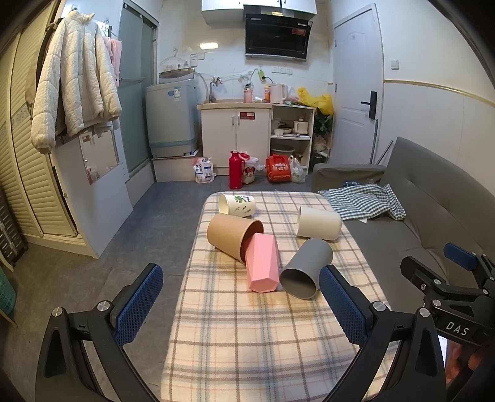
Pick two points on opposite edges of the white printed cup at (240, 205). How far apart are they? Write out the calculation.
True span ≈ 10.2 cm
Edges: (218, 204), (255, 207)
Span in pixels = √((255 - 218)² + (207 - 204)²) = 37 px
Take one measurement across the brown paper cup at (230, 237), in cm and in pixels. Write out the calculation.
True span ≈ 7.4 cm
Edges: (222, 251), (242, 217)
Span in pixels = √((242 - 222)² + (251 - 217)²) = 39 px
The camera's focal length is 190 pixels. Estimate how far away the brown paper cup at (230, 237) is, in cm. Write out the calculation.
Distance = focal length · true span / span in pixels = 190 · 7.4 / 39 = 36.1 cm
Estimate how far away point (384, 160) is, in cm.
111.2
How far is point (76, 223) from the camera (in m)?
0.83
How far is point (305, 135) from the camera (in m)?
1.97
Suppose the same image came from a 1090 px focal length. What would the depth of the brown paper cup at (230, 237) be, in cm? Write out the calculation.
Distance = focal length · true span / span in pixels = 1090 · 7.4 / 39 = 206.8 cm
